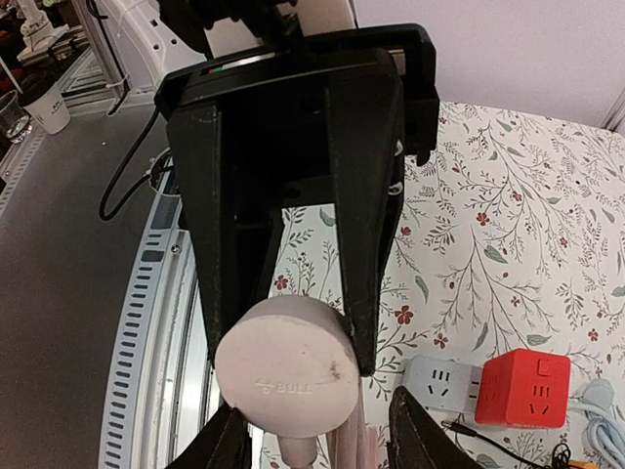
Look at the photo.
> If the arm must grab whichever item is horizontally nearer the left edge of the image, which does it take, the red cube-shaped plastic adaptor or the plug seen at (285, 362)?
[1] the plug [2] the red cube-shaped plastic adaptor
[1]
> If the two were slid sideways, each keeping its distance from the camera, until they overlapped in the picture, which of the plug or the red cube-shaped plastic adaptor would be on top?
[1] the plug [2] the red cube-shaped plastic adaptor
[1]
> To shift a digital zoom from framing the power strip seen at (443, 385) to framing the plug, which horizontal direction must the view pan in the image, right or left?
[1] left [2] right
[1]
